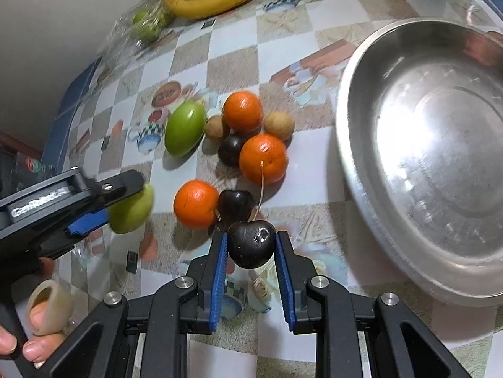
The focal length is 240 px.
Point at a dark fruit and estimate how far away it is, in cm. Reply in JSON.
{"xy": [250, 240], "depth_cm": 11.4}
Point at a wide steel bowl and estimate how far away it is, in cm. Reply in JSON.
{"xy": [445, 126], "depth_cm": 13.5}
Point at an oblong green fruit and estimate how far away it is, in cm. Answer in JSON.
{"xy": [184, 129], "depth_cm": 20.7}
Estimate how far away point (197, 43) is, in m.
0.287
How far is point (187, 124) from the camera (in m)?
0.207
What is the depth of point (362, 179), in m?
0.131
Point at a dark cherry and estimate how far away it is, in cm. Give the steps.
Position in the image: (229, 152)
Opposite edges: (226, 164), (235, 133)
Apparent span = √((235 - 226)² + (164 - 133)²) = 32 px
Actual span ≈ 2.7 cm
Distance = focal length × actual span / apparent span = 240 × 2.7 / 32 = 20.2 cm
